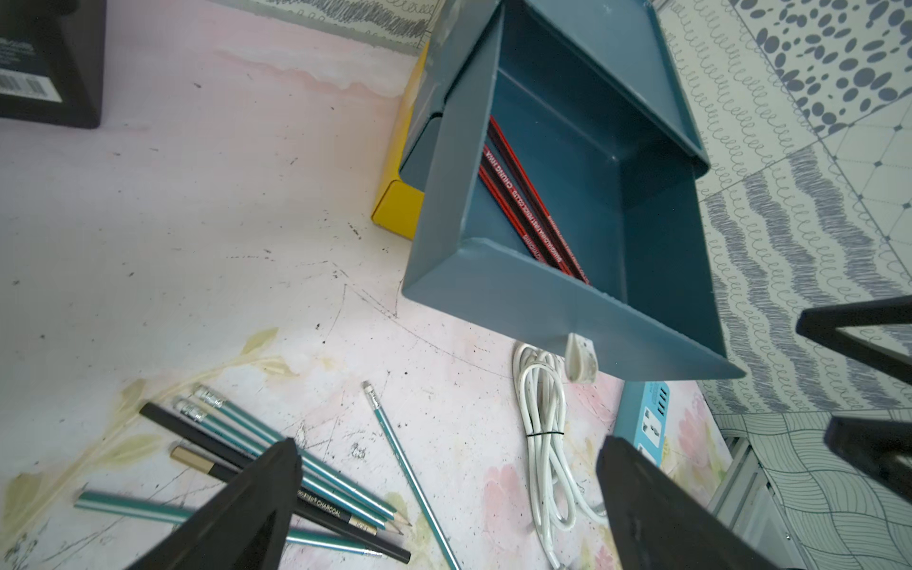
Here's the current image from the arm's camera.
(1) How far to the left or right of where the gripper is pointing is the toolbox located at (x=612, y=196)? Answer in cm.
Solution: Right by 14.6 centimeters
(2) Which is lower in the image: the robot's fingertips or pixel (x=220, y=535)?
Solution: Pixel (x=220, y=535)
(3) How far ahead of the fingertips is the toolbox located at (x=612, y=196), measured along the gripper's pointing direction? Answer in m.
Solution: 0.223 meters
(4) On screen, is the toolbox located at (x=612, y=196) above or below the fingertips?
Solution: Above
